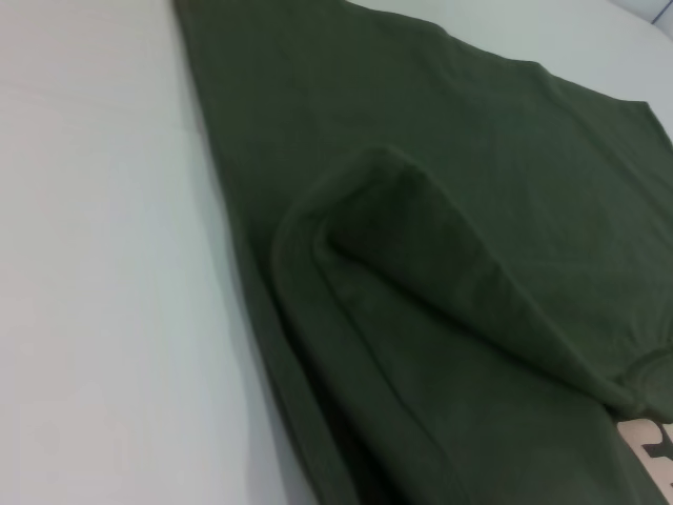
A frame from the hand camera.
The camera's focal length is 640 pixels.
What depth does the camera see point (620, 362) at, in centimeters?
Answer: Roughly 34.3 centimeters from the viewpoint.
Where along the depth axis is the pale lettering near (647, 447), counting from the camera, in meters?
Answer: The pale lettering near (647, 447) sits about 0.309 meters away.
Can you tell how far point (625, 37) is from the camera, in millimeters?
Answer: It's 862 millimeters away.
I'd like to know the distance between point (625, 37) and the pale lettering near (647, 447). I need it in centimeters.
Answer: Roughly 71.5 centimeters in a straight line.
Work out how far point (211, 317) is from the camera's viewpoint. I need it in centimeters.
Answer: Its depth is about 23.8 centimeters.
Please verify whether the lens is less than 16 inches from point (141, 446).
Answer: Yes
